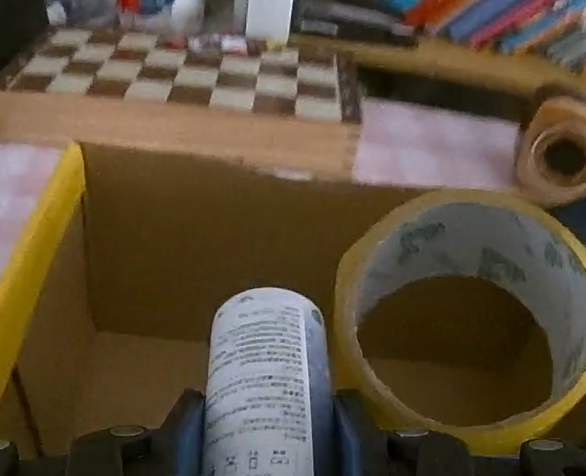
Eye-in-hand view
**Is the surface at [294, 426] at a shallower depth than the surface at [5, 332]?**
yes

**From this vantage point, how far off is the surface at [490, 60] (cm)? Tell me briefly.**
Seen from the camera, the surface at [490, 60] lies at a depth of 60.8 cm.

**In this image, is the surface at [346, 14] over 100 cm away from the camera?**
no

